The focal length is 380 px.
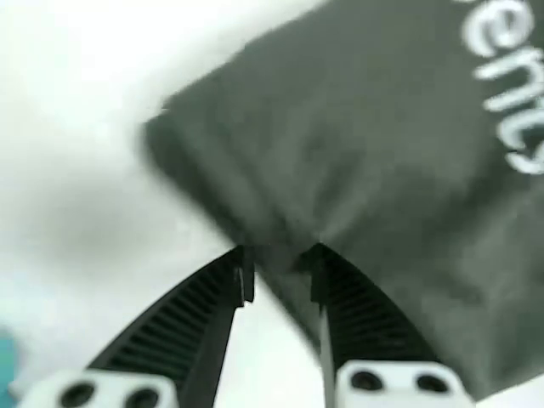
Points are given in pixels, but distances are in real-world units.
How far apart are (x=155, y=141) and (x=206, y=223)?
31 millimetres

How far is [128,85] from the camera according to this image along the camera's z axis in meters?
0.104

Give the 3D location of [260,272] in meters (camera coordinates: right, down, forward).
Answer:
(-0.004, 0.024, 0.135)

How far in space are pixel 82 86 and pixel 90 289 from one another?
0.071 m

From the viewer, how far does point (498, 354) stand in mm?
158

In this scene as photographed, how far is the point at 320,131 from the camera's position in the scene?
115 millimetres

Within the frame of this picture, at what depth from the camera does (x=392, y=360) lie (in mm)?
80

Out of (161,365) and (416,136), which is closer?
(161,365)

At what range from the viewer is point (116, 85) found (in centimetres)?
10.3

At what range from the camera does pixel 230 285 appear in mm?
111

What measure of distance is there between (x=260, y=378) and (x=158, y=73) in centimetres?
12.5

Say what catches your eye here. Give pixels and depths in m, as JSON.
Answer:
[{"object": "dark shirt", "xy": [357, 153], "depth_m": 0.119}]

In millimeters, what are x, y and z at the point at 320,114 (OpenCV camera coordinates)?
(14, -26, 112)

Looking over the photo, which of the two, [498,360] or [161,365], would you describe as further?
[498,360]

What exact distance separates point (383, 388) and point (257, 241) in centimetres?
6.6

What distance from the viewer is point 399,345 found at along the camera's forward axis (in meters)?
0.084

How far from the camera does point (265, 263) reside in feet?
0.437
